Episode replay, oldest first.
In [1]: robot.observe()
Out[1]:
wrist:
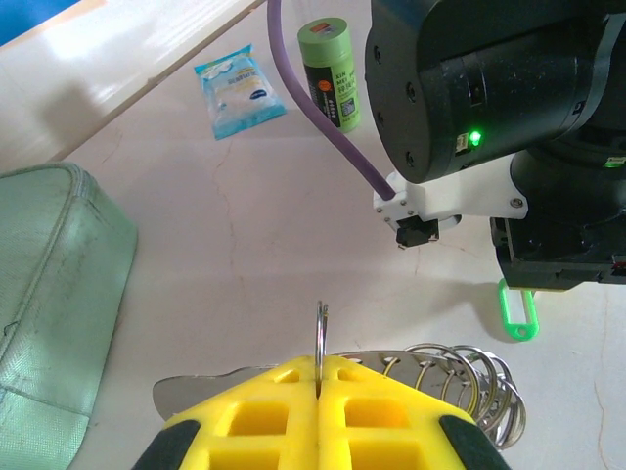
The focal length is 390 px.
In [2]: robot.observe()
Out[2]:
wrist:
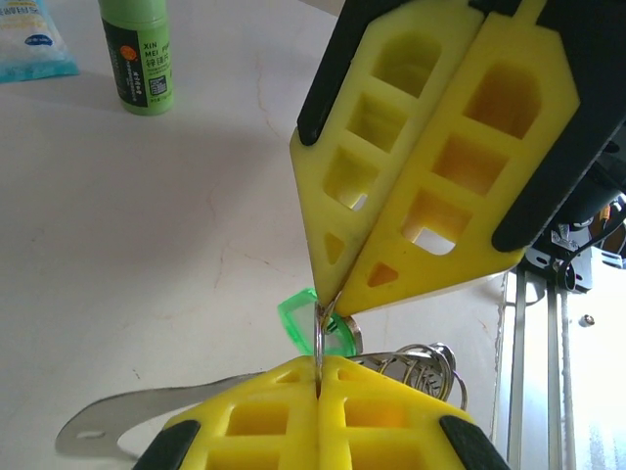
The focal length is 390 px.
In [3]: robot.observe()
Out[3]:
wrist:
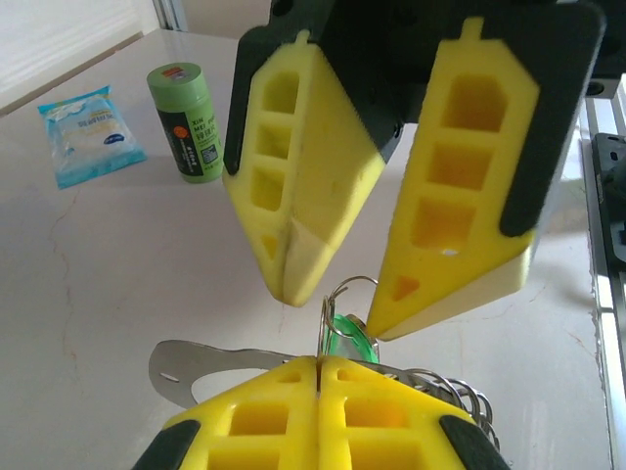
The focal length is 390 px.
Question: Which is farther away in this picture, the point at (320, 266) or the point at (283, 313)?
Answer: point at (283, 313)

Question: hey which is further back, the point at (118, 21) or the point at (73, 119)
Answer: point at (118, 21)

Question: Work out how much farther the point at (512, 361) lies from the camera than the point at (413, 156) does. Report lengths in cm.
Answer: 18.6

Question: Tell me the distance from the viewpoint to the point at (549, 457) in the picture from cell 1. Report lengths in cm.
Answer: 22.0

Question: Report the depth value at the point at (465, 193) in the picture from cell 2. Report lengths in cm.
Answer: 6.7

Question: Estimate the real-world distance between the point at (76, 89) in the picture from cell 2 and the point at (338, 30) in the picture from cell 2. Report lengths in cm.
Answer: 38.3

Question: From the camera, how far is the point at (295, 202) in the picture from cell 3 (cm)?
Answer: 9.2

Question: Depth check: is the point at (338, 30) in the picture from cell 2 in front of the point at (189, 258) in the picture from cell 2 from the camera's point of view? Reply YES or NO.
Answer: YES.

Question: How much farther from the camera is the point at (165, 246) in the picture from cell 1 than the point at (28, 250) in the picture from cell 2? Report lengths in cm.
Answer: 11.7

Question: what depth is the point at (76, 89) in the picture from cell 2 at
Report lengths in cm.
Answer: 36.3

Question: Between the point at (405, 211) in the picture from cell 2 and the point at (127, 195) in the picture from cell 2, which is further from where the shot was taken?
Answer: point at (127, 195) in the picture from cell 2

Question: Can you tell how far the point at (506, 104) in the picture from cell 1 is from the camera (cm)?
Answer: 11.4

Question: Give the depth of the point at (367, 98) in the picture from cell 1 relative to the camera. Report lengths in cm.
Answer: 46.3

